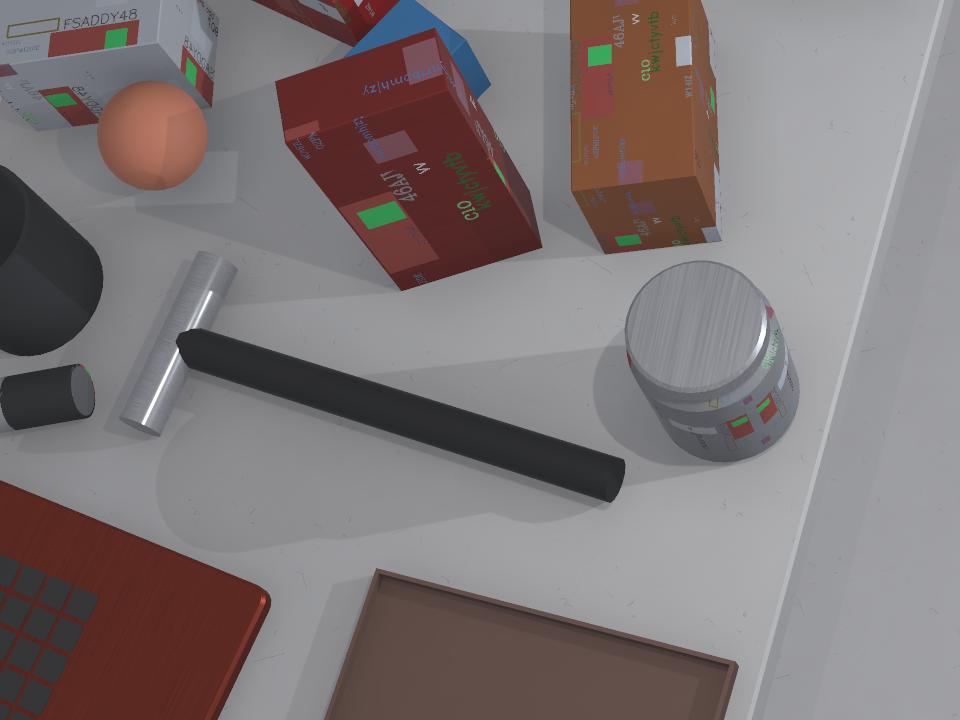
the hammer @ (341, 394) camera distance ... 108.5 cm
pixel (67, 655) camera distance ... 108.8 cm
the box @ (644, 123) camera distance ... 103.0 cm
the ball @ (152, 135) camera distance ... 114.9 cm
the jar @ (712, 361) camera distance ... 94.4 cm
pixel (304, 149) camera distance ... 97.5 cm
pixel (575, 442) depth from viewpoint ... 106.1 cm
